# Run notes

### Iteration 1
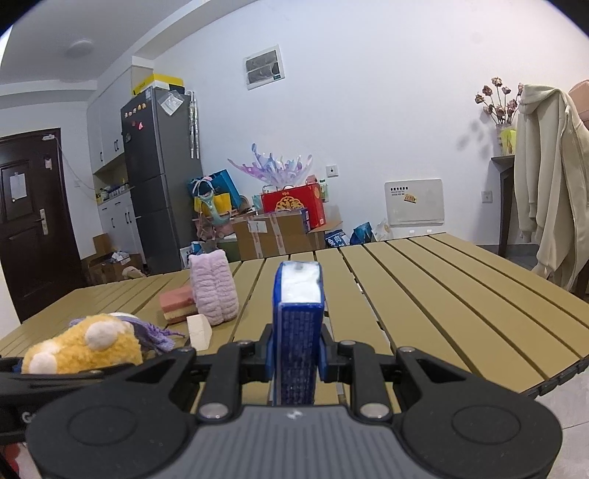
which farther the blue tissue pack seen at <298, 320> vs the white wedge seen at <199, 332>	white wedge
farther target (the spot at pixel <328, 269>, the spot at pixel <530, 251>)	spot at pixel <530, 251>
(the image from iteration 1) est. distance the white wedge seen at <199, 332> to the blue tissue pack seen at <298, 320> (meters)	0.24

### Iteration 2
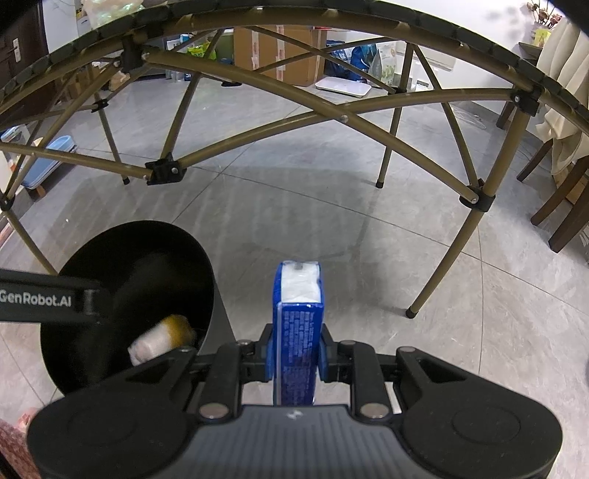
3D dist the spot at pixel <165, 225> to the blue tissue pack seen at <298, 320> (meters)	0.23
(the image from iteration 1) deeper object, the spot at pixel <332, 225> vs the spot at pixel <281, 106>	spot at pixel <281, 106>
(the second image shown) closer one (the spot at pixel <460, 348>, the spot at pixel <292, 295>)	spot at pixel <292, 295>
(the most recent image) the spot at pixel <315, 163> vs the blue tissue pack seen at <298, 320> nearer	blue tissue pack seen at <298, 320>
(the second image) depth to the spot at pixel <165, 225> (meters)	0.28
